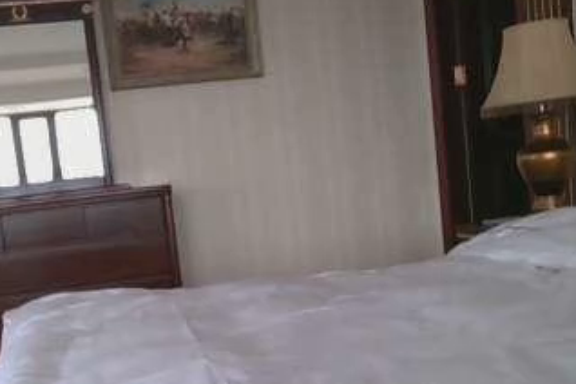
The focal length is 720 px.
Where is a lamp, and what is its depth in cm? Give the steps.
Location: (544, 73)
Edge pixels: (505, 31), (573, 165)
Size in pixels = sqrt((573 - 505)^2 + (165 - 31)^2) = 150 px
True size ≈ 56.4 cm
Depth = focal length * true size / size in pixels = 720 * 56.4 / 150 = 270.7 cm
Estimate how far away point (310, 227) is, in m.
3.902
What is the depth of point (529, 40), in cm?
259.2
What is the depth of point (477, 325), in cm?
104.9
